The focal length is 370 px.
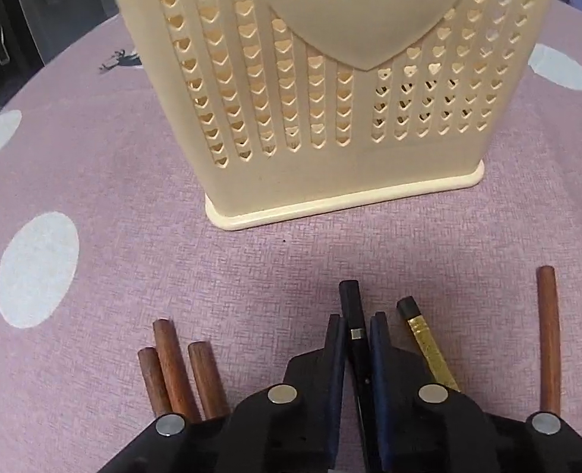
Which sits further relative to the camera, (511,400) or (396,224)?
(396,224)

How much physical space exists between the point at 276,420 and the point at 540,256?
0.428 feet

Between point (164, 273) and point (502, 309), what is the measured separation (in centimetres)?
14.0

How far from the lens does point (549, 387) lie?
10.1 cm

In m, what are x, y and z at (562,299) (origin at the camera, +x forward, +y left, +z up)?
(0.120, -0.112, -0.028)

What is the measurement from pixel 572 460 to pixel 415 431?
35 millimetres

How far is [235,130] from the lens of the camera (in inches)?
4.62

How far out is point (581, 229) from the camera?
135 millimetres

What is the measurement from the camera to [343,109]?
115mm

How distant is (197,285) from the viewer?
0.147 metres

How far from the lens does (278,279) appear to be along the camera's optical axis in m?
0.144

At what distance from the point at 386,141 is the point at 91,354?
0.491ft

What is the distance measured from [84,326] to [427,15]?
17.5 cm

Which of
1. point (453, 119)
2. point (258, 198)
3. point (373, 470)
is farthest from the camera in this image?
point (258, 198)

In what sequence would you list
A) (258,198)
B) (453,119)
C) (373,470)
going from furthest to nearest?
(258,198)
(453,119)
(373,470)

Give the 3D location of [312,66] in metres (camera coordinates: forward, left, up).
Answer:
(0.098, -0.005, 0.049)

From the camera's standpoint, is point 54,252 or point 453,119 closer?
point 453,119

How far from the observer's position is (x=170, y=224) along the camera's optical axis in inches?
6.51

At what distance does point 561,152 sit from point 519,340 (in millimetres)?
121

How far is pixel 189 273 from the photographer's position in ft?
0.492

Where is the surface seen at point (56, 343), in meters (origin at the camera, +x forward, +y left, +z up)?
(0.139, 0.111, -0.048)

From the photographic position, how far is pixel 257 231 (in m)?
0.157
